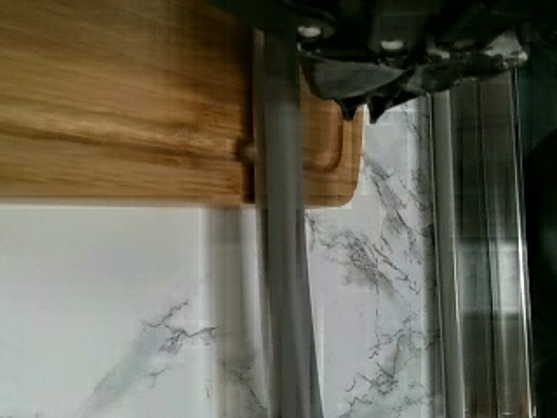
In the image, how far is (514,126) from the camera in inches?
12.38

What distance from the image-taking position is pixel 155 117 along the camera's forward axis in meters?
0.158

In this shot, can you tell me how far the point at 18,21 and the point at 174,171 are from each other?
0.057 meters

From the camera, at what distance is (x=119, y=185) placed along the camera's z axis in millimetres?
147

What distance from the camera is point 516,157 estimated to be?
313 mm

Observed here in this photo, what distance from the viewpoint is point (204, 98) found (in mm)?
173

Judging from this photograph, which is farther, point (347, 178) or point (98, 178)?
point (347, 178)

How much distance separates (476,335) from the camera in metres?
0.317

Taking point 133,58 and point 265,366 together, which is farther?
point 265,366

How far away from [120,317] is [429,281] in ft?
0.713

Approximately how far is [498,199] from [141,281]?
224mm

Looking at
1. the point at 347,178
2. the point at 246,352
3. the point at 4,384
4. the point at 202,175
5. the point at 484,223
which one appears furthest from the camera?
the point at 484,223

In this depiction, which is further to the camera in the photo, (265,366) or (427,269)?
(427,269)

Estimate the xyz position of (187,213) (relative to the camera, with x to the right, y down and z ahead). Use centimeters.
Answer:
(-3.2, 0.2, 18.9)

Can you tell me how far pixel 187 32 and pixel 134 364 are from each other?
0.350 ft

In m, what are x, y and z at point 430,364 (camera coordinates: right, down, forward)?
(0.091, 0.093, 0.326)

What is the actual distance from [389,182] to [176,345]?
0.547 feet

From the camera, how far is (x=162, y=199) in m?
0.158

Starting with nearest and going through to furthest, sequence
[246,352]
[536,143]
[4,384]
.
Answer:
1. [4,384]
2. [246,352]
3. [536,143]

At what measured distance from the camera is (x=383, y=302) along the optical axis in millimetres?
291

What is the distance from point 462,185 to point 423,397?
127 millimetres

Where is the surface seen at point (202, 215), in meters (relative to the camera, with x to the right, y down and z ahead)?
(-0.028, 0.002, 0.194)

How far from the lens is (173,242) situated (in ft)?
0.603
